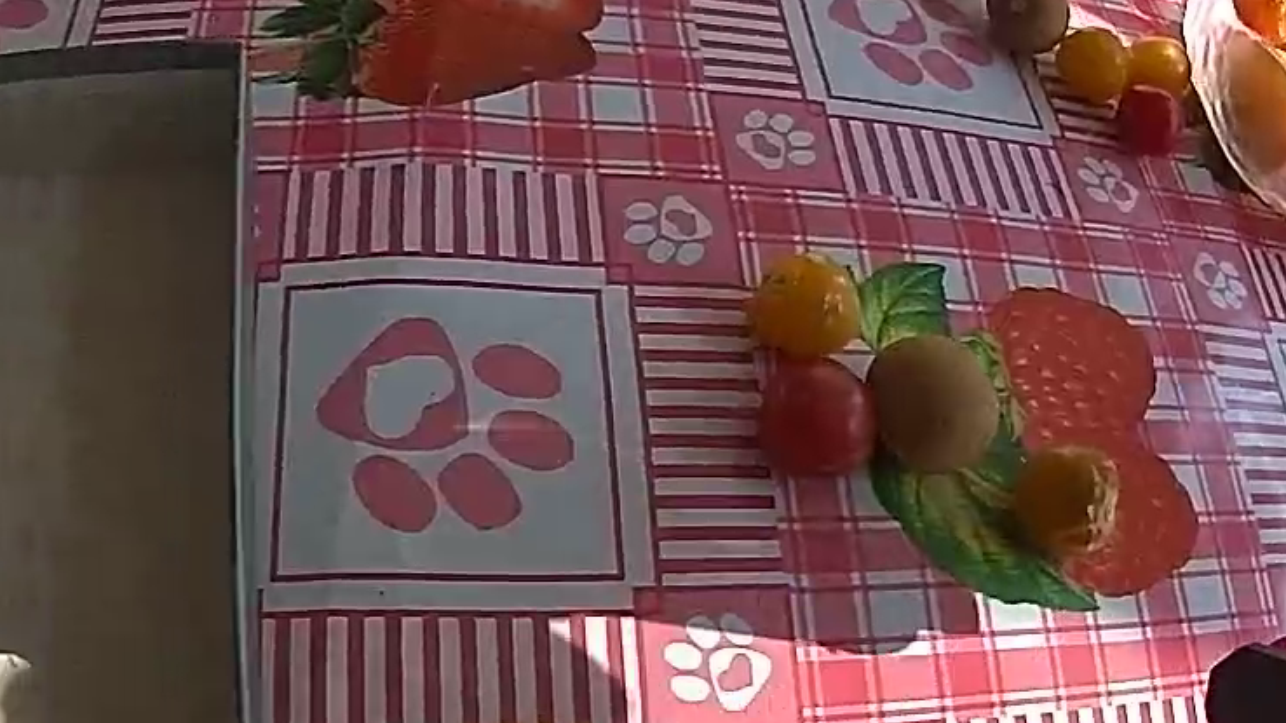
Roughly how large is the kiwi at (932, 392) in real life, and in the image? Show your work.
Real size ~ 2.7 cm
Opposite edges: (921, 334), (949, 471)
Size in the image = sqrt((949 - 921)**2 + (471 - 334)**2) = 140 px
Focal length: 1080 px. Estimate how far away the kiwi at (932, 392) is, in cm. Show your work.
Depth = focal length * real size / size in the image = 1080 * 2.7 / 140 = 20.8 cm
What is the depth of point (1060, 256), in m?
0.239
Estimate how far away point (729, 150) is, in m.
0.238
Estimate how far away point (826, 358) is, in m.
0.203
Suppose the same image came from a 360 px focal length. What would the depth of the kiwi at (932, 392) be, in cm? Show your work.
Depth = focal length * real size / size in the image = 360 * 2.7 / 140 = 6.9 cm
